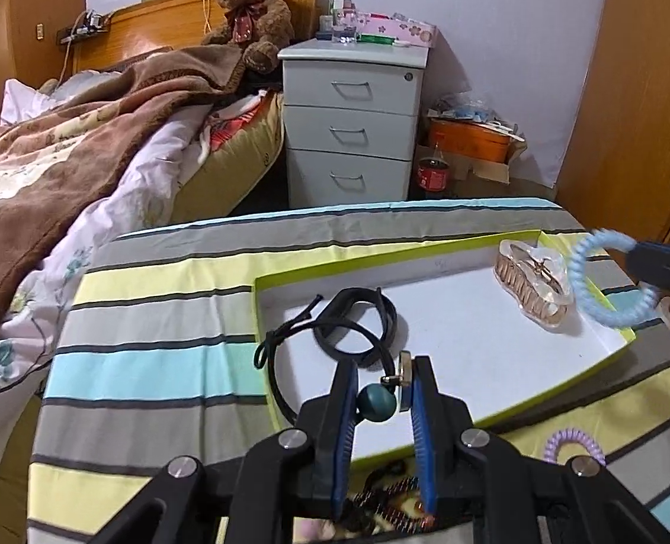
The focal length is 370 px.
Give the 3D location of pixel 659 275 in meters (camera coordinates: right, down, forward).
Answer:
(0.148, 0.001, 0.119)

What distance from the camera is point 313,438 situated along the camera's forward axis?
0.080m

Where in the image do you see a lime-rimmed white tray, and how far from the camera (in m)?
(506,341), 0.259 m

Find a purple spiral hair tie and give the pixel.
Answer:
(574, 447)

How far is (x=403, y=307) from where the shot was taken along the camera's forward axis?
0.286 m

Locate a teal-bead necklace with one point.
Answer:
(378, 400)

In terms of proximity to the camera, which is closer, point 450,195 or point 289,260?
point 289,260

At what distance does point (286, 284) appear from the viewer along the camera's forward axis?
27.9 cm

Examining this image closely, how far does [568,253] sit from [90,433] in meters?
0.478

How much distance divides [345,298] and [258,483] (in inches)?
8.24

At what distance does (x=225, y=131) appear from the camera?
0.862 m

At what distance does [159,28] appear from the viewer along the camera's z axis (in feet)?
4.076

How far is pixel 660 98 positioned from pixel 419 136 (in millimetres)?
781

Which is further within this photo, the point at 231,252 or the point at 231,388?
the point at 231,252

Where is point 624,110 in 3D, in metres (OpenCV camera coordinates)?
(0.799, -0.470, 0.712)

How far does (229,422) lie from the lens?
216 millimetres

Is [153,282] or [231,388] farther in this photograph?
[153,282]

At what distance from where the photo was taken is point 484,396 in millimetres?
224

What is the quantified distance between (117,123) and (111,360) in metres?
0.765

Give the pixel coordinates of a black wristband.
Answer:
[355,323]

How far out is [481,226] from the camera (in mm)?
374
